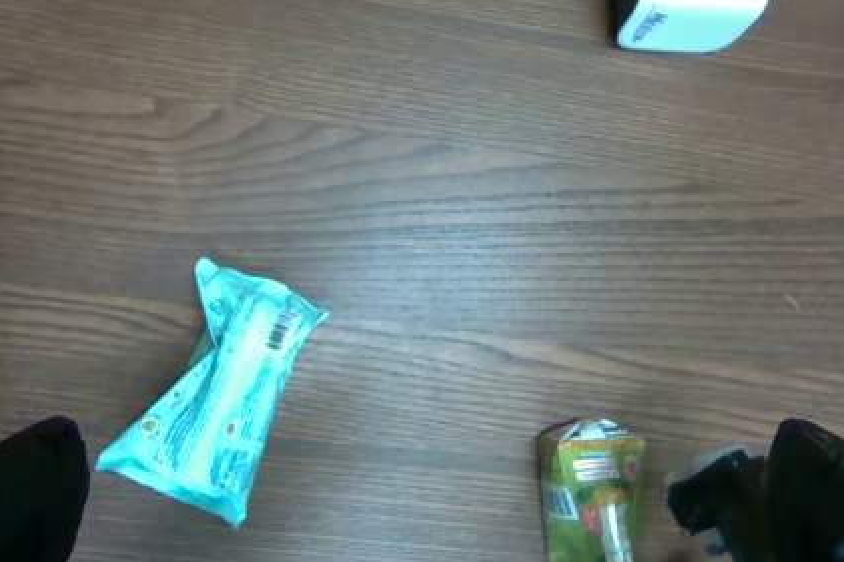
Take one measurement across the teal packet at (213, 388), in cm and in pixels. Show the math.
Physical span: about 12.2 cm
Edge pixels: (169, 495), (259, 277)
Span in pixels = sqrt((259 - 169)^2 + (495 - 277)^2) = 236 px
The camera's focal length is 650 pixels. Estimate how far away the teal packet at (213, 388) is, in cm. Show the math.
Depth = focal length * physical span / span in pixels = 650 * 12.2 / 236 = 33.6 cm
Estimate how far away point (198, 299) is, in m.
0.381
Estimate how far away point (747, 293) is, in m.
0.443
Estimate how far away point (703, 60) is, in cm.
47.0
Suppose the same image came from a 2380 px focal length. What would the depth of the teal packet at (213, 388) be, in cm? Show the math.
Depth = focal length * physical span / span in pixels = 2380 * 12.2 / 236 = 123.0 cm
